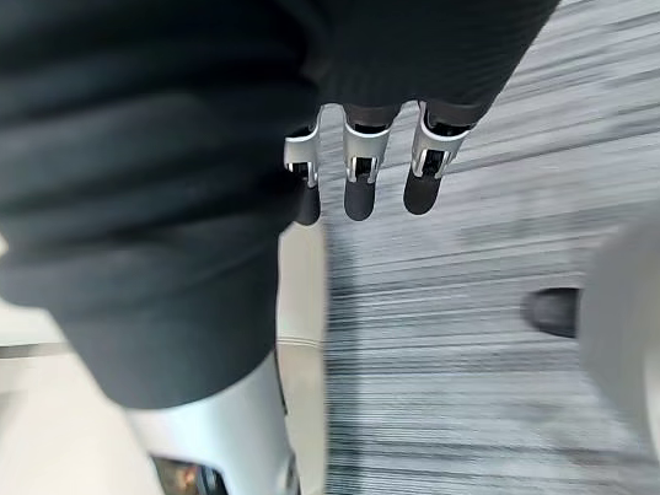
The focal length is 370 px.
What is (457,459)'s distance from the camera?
1.830 feet

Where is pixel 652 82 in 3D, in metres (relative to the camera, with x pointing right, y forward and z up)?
(0.484, 0.550, 0.248)

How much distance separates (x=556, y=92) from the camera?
0.598 m

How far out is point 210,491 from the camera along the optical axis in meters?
0.062

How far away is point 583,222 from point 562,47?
0.977ft

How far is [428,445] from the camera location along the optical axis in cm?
57.6

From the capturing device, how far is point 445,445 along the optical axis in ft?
1.863

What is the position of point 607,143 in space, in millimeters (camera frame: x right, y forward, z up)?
(419, 558, 158)

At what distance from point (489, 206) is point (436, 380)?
0.291m

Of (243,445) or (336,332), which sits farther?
(336,332)

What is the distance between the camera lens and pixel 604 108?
568 millimetres

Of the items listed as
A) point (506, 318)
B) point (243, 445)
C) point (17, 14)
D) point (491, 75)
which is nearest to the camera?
point (17, 14)

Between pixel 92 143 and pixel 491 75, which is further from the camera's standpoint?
pixel 491 75

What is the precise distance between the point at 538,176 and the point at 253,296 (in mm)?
638

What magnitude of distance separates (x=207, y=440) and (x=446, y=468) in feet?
2.026

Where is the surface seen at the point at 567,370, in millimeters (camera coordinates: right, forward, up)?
(338, 529, -175)

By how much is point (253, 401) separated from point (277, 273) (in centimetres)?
2.2

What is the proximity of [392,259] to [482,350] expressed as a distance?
0.659 feet

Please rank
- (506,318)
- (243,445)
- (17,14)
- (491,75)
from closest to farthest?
(17,14) < (243,445) < (491,75) < (506,318)

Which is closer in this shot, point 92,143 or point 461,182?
point 92,143

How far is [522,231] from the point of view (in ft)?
1.906

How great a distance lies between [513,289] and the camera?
1.877ft

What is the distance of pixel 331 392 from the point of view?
2.112ft
